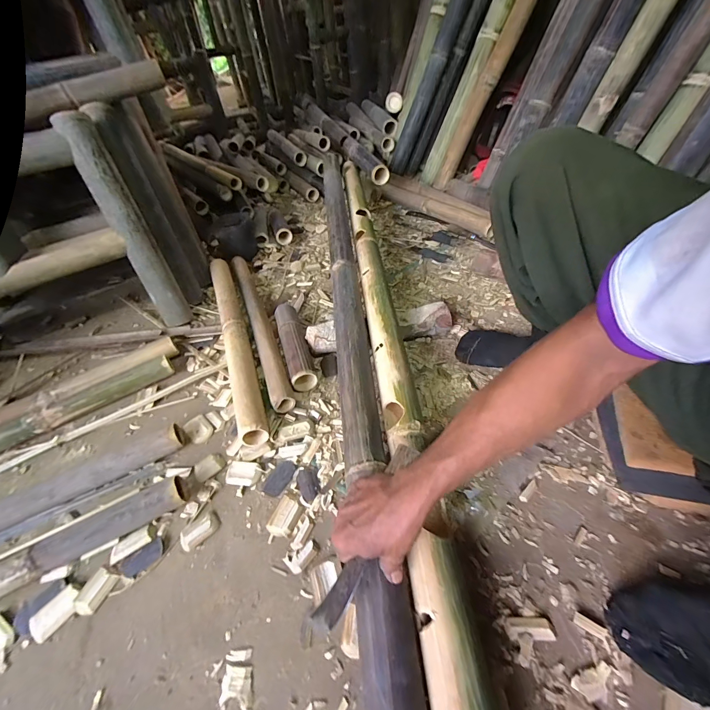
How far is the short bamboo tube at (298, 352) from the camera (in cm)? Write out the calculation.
Edges: (283, 303), (307, 391)
Real span: about 21.6 cm
Span in pixels = sqrt((307 - 283)^2 + (391 - 303)^2) = 91 px
Focal length: about 330 px
Depth = focal length * real span / span in pixels = 330 * 21.6 / 91 = 78.3 cm
